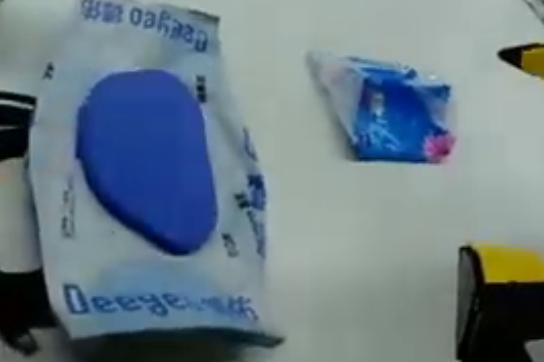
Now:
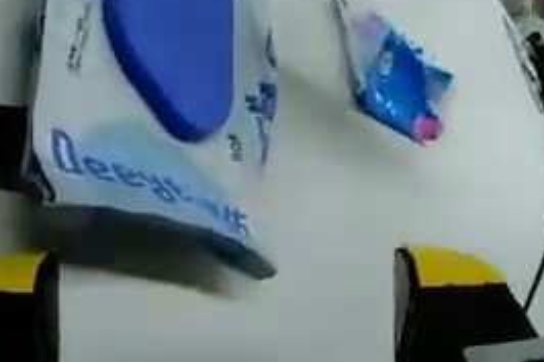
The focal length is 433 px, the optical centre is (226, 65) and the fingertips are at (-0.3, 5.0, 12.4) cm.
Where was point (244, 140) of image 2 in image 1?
[238, 237]
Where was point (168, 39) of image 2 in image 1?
[147, 176]
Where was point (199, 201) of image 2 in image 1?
[199, 303]
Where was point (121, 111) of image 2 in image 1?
[117, 252]
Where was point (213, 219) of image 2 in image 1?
[215, 315]
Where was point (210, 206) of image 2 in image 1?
[213, 302]
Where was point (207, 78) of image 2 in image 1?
[190, 194]
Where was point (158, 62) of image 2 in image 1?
[141, 200]
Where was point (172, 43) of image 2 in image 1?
[151, 178]
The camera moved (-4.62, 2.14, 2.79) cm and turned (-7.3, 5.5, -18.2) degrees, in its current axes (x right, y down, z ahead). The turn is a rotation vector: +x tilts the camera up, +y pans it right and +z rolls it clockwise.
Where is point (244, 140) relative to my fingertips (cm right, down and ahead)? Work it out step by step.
Same point in image 1: (238, 237)
Lens distortion: small
Without the rotation = (238, 237) rotated by (7.3, -5.5, 18.2) degrees = (153, 167)
Disparity in x = 153 - 244 = -91 px
Pixels from centre = 153 - 226 = -73 px
Depth = (focal length * move right - pixels from centre * move ahead) / disparity = (433 * (-4.62) - (-73) * 2.79) / (-91) = (-2000.46 - (-203.67)) / (-91) = -1796.79 / (-91) = 19.7 cm
Right of the camera = (x - centre x) * depth / focal length = (244 - 226) * 19.7 / 433 = 0.8 cm
Down from the camera = (y - centre y) * depth / focal length = (140 - 65) * 19.7 / 433 = 3.4 cm
Offset = (right, down, depth) - fingertips = (0.8, 3.4, 19.7) - (-0.3, 5.0, 12.4) = (1.1, -1.6, 7.3) cm
Between the fingers? no
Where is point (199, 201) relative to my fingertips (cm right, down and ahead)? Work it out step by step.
Same point in image 1: (199, 303)
Lens distortion: too large to triangulate
Depth by eye ~ 14.0 cm
Right of the camera ~ -0.9 cm
Down from the camera ~ 4.6 cm
Offset = (right, down, depth) - fingertips = (-0.9, 4.6, 14.0) - (-0.3, 5.0, 12.4) = (-0.6, -0.4, 1.6) cm
Between the fingers? no
